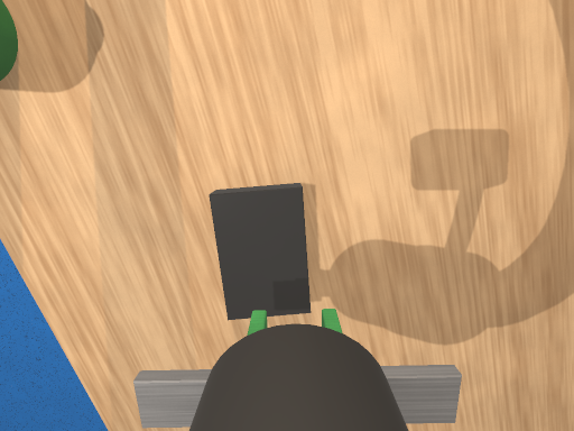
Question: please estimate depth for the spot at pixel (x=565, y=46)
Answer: 19.6 cm

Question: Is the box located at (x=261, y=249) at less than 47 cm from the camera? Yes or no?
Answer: yes

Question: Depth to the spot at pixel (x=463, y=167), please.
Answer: 21.5 cm

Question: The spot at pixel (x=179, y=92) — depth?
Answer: 19.6 cm

